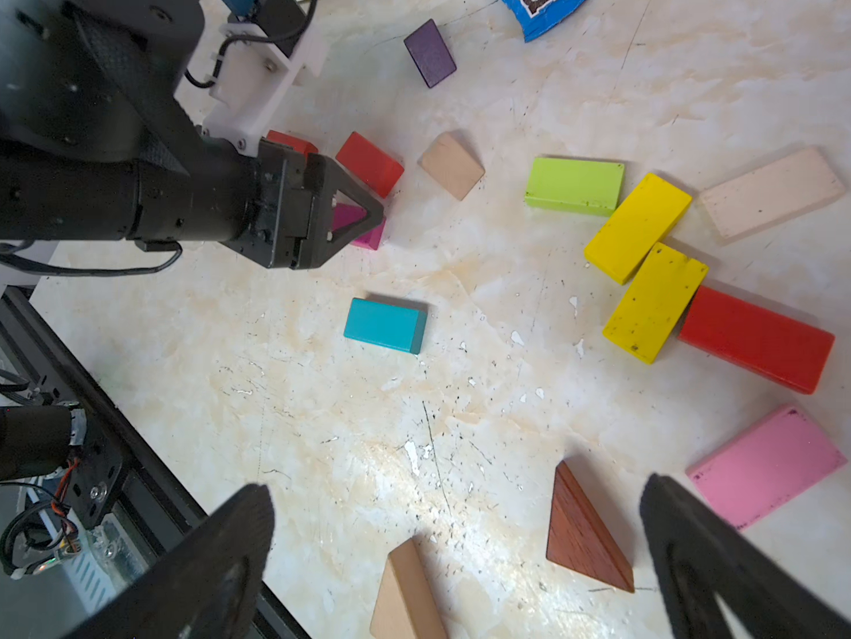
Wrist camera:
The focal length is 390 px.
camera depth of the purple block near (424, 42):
0.33 meters
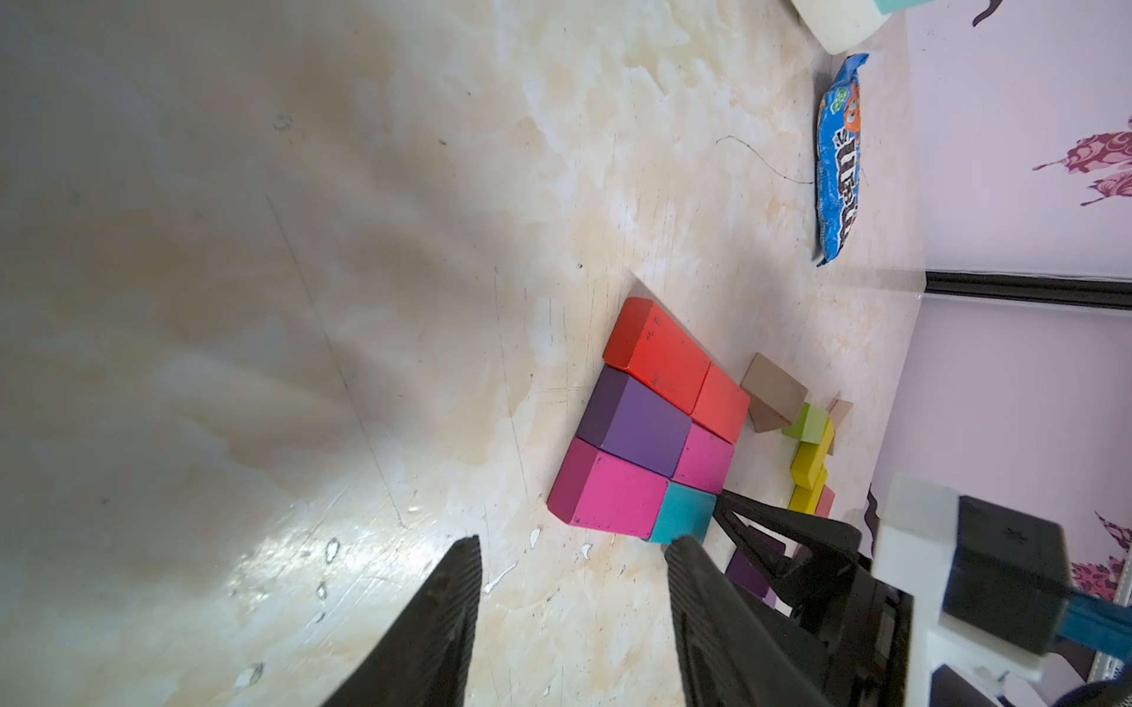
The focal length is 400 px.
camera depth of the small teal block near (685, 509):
0.21 meters
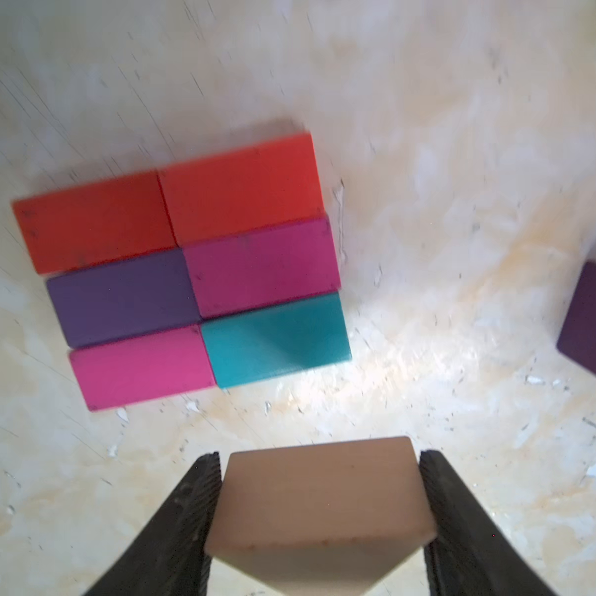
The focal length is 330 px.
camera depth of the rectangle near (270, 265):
0.13 meters
